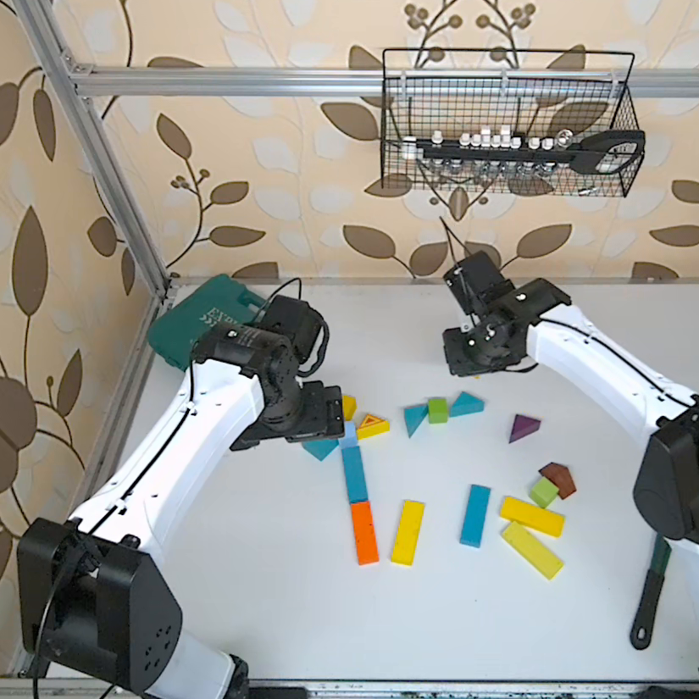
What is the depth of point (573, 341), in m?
0.645
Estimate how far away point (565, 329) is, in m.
0.652
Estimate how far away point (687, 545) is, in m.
0.593
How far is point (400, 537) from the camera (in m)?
0.900
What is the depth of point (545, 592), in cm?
86.2
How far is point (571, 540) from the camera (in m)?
0.907
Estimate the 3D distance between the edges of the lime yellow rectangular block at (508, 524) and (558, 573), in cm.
9.5
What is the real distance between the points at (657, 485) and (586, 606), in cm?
35.1
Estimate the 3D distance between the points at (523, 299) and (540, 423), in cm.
37.0
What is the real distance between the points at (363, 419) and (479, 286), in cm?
35.6
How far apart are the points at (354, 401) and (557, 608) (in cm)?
43.9
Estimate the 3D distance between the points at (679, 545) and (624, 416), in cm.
13.3
